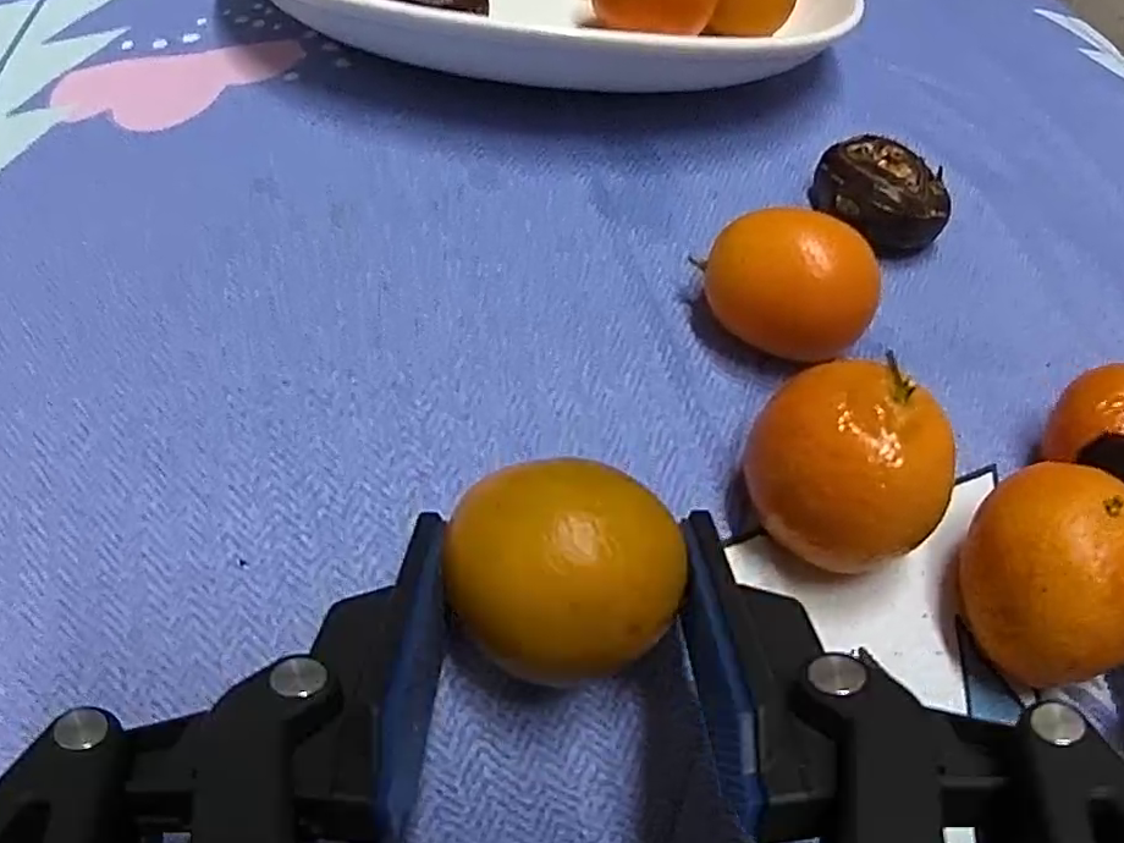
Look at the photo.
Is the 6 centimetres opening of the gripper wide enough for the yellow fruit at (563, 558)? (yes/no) Yes.
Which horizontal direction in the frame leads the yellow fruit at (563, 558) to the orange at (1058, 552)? Right.
